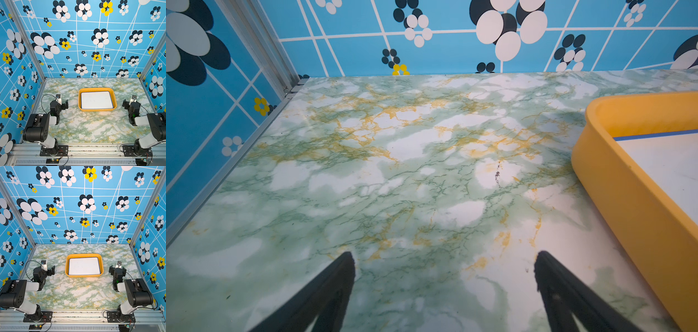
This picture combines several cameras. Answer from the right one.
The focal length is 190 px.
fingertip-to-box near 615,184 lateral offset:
Right: 16 centimeters
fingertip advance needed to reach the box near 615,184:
8 centimeters
